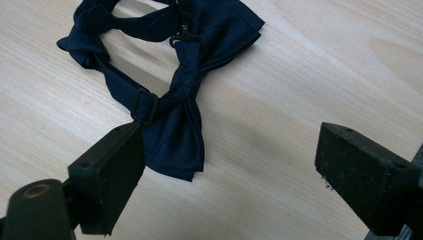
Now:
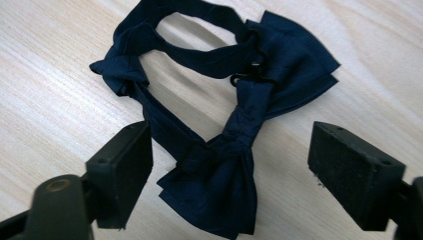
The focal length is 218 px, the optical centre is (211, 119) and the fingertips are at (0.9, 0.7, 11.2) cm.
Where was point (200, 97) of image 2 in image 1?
[153, 64]
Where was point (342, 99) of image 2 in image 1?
[272, 52]
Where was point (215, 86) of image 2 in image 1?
[165, 54]
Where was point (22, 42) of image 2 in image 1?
[6, 35]
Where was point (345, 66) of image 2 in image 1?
[272, 24]
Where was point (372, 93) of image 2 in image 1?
[297, 44]
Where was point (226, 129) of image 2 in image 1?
[171, 84]
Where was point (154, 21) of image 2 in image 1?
[109, 5]
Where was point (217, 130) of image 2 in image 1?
[167, 88]
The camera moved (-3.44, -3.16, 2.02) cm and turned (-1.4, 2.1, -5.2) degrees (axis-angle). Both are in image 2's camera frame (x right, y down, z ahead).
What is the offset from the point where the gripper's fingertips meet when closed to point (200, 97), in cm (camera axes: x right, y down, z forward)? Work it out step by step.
In image 1: (153, 64)
Lens distortion: small
Without the rotation = (153, 64) rotated by (1.4, -2.1, 5.2) degrees = (150, 52)
Parallax in x = 150 - 200 = -50 px
Pixels from centre = 150 - 211 = -61 px
Depth = (focal length * move right - pixels from centre * move ahead) / parallax = (218 * (-3.44) - (-61) * 2.02) / (-50) = (-749.92 - (-123.22)) / (-50) = -626.7 / (-50) = 12.5 cm
Right of the camera = (x - centre x) * depth / focal length = (200 - 211) * 12.5 / 218 = -0.6 cm
Down from the camera = (y - centre y) * depth / focal length = (97 - 119) * 12.5 / 218 = -1.3 cm
Offset = (right, down, depth) - fingertips = (-0.6, -1.3, 12.5) - (0.9, 0.7, 11.2) = (-1.5, -2.0, 1.3) cm
Between the fingers? no
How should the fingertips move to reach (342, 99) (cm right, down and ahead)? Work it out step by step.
In image 1: (272, 52)
Lens distortion: small
Without the rotation = (272, 52) rotated by (1.4, -2.1, 5.2) degrees = (270, 52)
Parallax in x = 270 - 342 = -72 px
Pixels from centre = 270 - 211 = 59 px
Depth = (focal length * move right - pixels from centre * move ahead) / parallax = (218 * (-3.44) - 59 * 2.02) / (-72) = (-749.92 - 119.18) / (-72) = -869.1 / (-72) = 12.1 cm
Right of the camera = (x - centre x) * depth / focal length = (342 - 211) * 12.1 / 218 = 7.3 cm
Down from the camera = (y - centre y) * depth / focal length = (99 - 119) * 12.1 / 218 = -1.1 cm
Offset = (right, down, depth) - fingertips = (7.3, -1.1, 12.1) - (0.9, 0.7, 11.2) = (6.4, -1.8, 0.9) cm
Between the fingers? no
